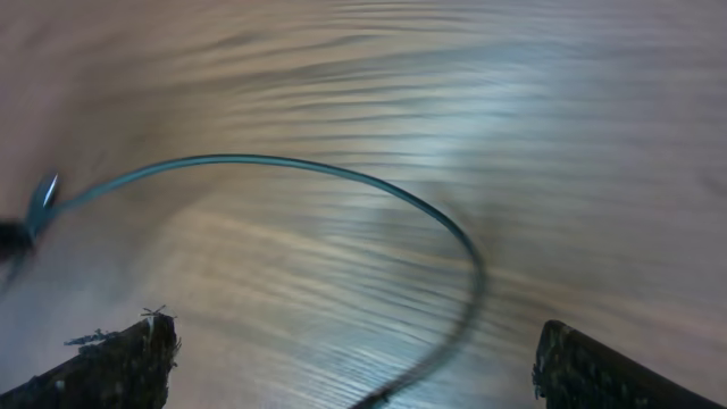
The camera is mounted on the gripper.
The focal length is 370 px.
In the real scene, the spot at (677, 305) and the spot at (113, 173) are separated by 362 mm, point to point.
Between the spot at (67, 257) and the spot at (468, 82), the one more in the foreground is the spot at (468, 82).
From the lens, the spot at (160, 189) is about 264 mm away.
